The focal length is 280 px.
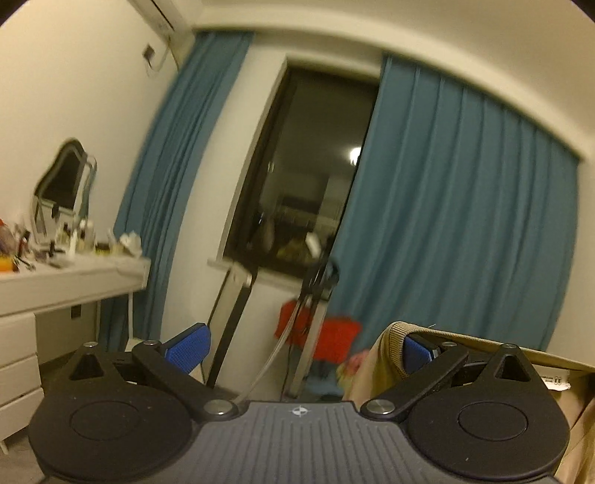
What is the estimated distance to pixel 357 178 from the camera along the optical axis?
4.476 ft

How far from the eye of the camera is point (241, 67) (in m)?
1.540

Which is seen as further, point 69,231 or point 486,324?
point 486,324

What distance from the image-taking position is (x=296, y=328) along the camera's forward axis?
107.1 centimetres

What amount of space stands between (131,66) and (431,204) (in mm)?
1899

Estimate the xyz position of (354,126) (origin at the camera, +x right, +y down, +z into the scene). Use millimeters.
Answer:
(348, -831, 1620)

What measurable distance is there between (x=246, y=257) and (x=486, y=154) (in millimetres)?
1617

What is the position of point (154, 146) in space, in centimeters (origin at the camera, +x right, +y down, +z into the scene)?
(-91.4, -69.0, 148.4)

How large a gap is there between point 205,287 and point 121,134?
1.093 m

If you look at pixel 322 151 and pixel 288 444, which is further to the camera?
pixel 322 151

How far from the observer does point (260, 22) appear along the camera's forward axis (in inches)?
52.17

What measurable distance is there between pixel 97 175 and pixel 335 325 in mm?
1510

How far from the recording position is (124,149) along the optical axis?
1.382 m

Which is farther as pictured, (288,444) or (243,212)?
(243,212)

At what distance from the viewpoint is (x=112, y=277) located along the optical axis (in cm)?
113.4

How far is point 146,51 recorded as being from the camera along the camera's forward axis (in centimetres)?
114.3

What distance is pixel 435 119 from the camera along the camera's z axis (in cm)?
134.8

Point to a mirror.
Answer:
(63, 190)
